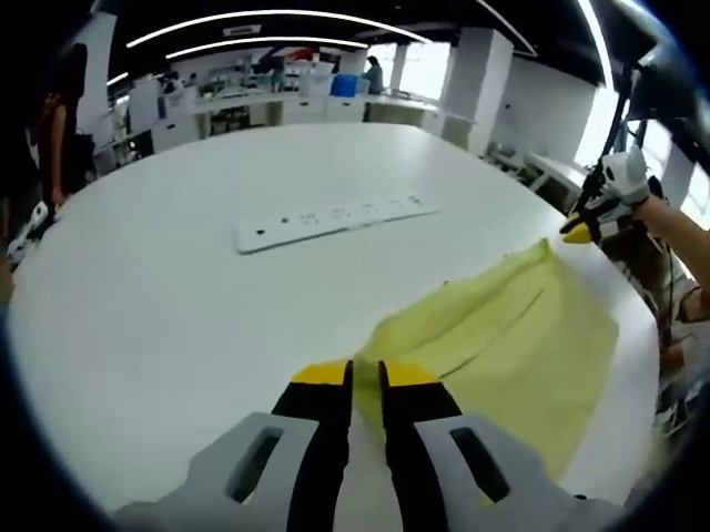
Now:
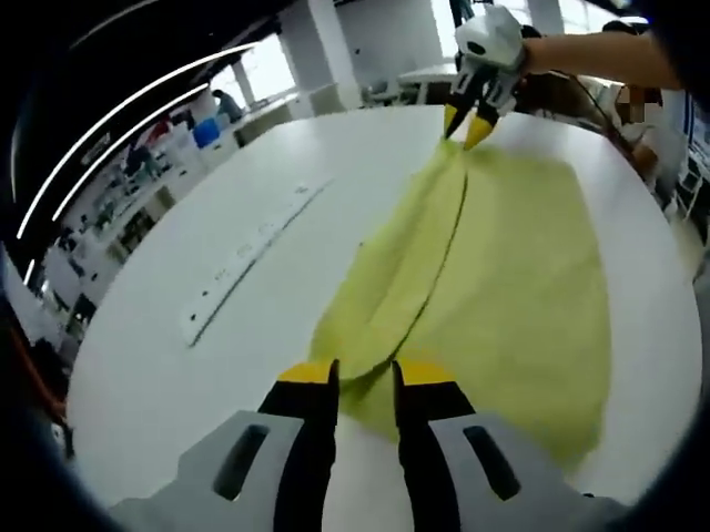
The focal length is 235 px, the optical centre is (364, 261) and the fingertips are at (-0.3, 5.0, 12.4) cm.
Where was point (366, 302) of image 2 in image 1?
[422, 330]
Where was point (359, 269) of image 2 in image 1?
[433, 301]
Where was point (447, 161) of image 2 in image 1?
[538, 261]
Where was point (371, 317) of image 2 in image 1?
[420, 346]
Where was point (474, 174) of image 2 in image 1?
[546, 284]
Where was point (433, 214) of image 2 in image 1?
[509, 295]
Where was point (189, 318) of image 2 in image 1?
[254, 230]
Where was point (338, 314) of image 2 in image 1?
[396, 326]
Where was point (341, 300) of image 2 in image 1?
[403, 316]
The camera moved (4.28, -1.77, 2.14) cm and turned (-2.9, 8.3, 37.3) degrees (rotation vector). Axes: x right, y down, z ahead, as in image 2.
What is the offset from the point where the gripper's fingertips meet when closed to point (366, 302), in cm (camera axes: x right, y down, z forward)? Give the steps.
In image 1: (422, 330)
Lens distortion: too large to triangulate
Depth ≈ 16.9 cm
Right of the camera = (x − centre x) × depth ÷ focal length = (366 − 364) × 16.9 ÷ 235 = 0.1 cm
Down from the camera = (y − centre y) × depth ÷ focal length = (302 − 261) × 16.9 ÷ 235 = 2.9 cm
Offset = (right, down, depth) − fingertips = (0.1, 2.9, 16.9) − (-0.3, 5.0, 12.4) = (0.4, -2.1, 4.5) cm
Would closing now pinch that exact spot? no
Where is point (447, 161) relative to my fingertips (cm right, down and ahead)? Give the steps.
In image 1: (538, 261)
Lens distortion: too large to triangulate
Depth ≈ 27.6 cm
Right of the camera ≈ 10.9 cm
Down from the camera ≈ -13.2 cm
Offset = (right, down, depth) − fingertips = (10.9, -13.2, 27.6) − (-0.3, 5.0, 12.4) = (11.2, -18.2, 15.2) cm
Would closing now pinch that exact spot? no
